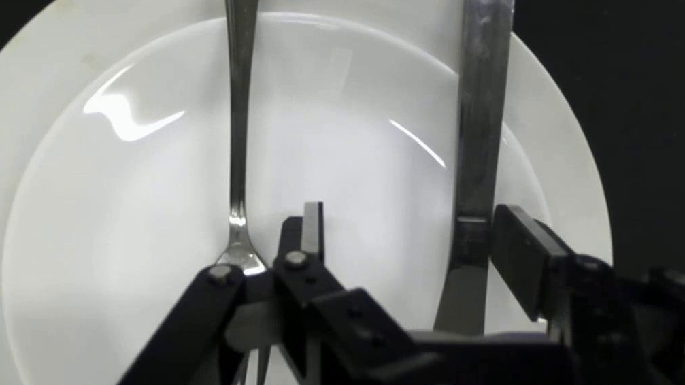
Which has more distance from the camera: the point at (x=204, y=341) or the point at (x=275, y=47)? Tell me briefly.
The point at (x=275, y=47) is deeper.

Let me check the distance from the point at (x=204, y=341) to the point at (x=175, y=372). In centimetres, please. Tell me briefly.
Just about 0.9cm.

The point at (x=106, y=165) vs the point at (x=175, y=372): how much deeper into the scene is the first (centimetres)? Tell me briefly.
8.0cm.

